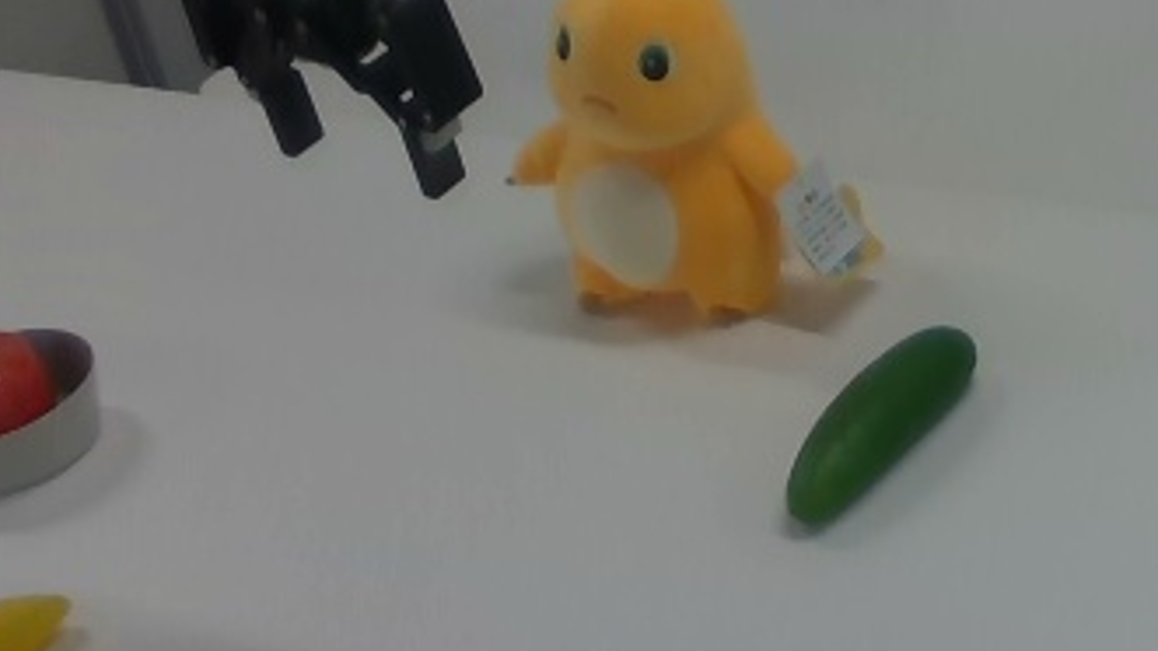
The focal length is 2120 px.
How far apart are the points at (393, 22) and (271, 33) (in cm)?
8.3
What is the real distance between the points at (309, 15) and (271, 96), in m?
0.084
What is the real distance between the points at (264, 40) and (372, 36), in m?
0.051
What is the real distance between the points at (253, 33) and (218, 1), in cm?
3.7
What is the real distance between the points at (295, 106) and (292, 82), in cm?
1.2
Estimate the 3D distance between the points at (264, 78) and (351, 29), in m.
0.088
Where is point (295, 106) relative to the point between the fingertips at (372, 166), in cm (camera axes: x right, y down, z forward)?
-3.8, -2.8, 1.2
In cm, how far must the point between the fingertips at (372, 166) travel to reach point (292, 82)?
5.5
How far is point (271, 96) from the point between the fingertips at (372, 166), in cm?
5.6
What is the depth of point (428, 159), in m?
0.920
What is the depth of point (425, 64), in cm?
87.6
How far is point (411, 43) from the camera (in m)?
0.869
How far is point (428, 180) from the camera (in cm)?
92.4
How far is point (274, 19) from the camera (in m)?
0.908
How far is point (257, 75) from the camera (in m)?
0.949
